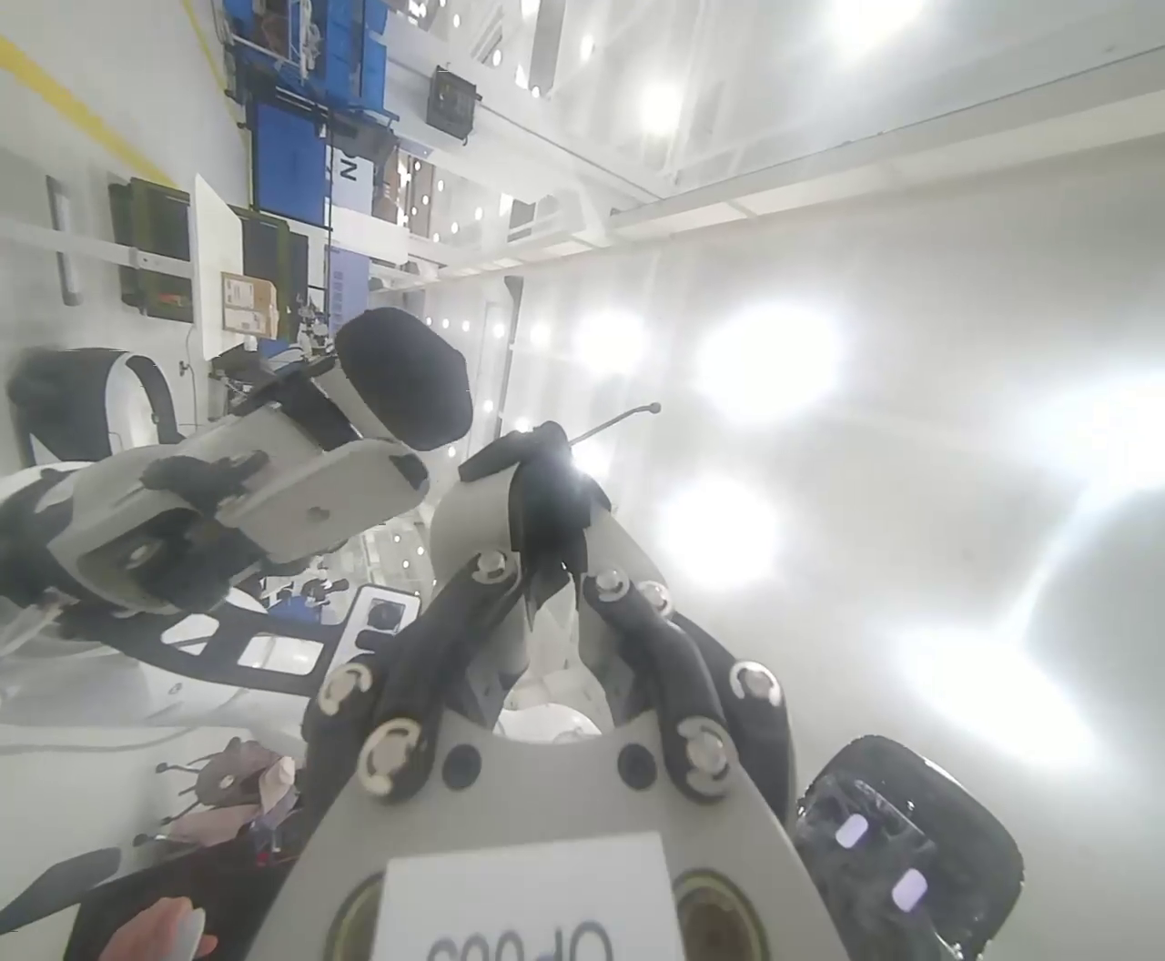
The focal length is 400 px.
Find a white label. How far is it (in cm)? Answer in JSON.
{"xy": [596, 899], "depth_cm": 5.0}
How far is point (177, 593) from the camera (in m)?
0.131
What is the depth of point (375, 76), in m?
4.543
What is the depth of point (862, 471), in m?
4.136
